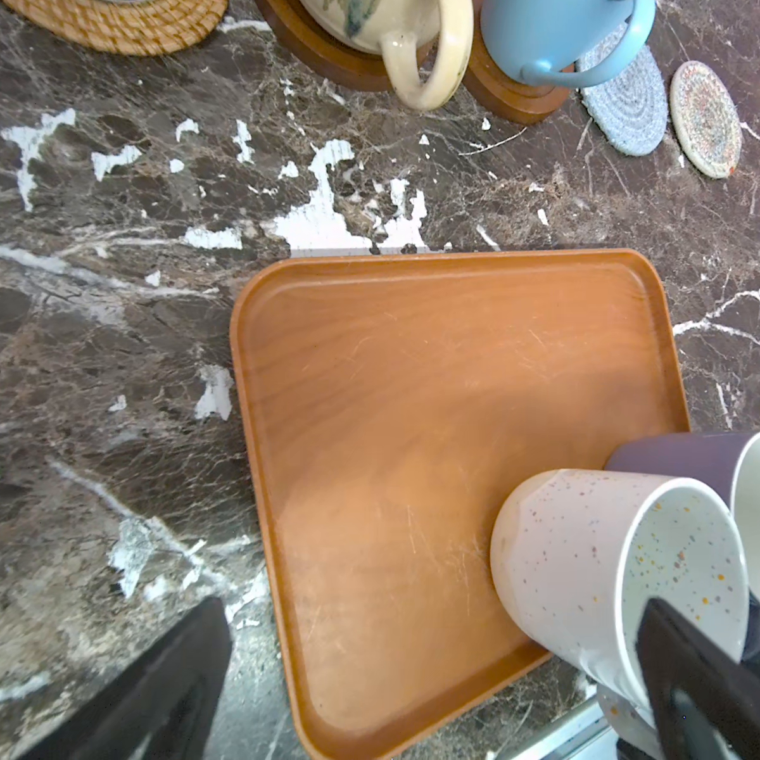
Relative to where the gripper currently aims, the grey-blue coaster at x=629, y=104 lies 17 cm right and 12 cm up.
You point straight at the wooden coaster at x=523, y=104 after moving 7 cm right and 11 cm up.
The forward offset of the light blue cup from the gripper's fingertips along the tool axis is 25 cm.
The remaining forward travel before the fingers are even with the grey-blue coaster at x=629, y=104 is 34 cm.
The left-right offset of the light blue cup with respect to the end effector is 7 cm right.
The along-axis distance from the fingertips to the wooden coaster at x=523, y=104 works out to 27 cm.
